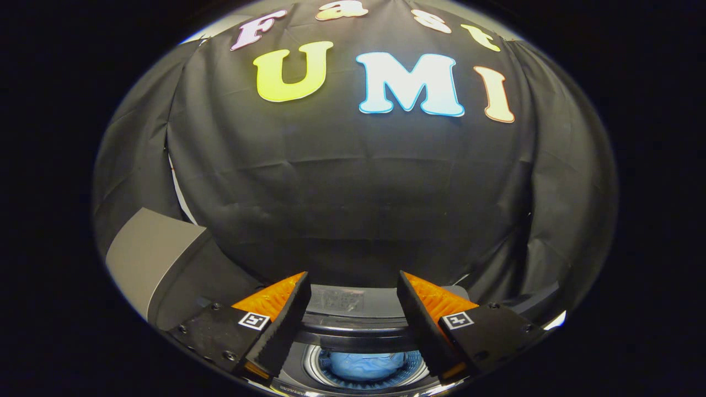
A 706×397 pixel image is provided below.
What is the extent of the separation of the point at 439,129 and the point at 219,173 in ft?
2.63

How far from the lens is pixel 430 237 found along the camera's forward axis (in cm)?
67.1

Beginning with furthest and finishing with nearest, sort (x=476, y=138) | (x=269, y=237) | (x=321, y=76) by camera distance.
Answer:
(x=269, y=237)
(x=476, y=138)
(x=321, y=76)

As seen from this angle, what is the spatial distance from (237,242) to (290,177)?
449 millimetres

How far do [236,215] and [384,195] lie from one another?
588 millimetres

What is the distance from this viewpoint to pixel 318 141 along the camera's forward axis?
52.2 centimetres

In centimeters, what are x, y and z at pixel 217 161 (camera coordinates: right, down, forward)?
(-53.0, -16.9, 49.5)

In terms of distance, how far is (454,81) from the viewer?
0.38m

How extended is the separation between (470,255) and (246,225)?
105.3 centimetres

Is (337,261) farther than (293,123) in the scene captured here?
Yes

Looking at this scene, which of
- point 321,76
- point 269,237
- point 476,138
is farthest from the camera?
point 269,237

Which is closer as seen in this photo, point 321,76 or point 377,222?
point 321,76

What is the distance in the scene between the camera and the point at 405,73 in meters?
0.39

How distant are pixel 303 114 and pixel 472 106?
1.854 ft

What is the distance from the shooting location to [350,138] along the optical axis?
51.7 centimetres

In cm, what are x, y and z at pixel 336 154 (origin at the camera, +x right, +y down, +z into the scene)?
(-6.9, -16.9, 53.9)

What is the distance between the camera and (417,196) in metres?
0.59

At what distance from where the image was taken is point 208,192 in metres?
0.52

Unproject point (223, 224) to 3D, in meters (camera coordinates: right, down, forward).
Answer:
(-0.580, 0.117, 0.593)

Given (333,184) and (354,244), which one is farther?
(354,244)

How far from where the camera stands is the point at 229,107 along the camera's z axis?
420 millimetres

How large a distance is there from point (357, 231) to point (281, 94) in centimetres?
63.3

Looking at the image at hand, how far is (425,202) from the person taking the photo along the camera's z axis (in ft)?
1.97
